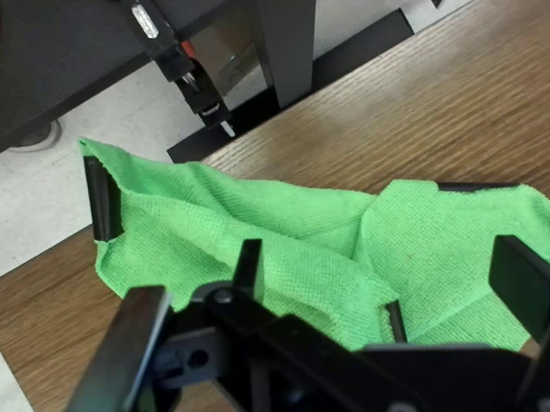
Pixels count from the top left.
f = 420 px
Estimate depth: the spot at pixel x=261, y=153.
254 mm
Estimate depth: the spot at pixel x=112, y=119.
978 mm
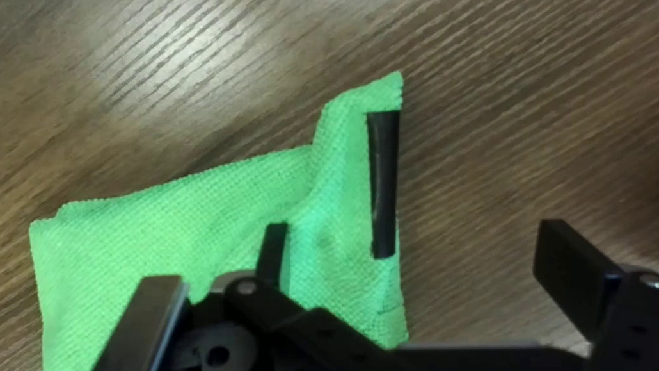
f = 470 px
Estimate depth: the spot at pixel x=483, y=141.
175 mm
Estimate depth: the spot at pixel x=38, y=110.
194 mm
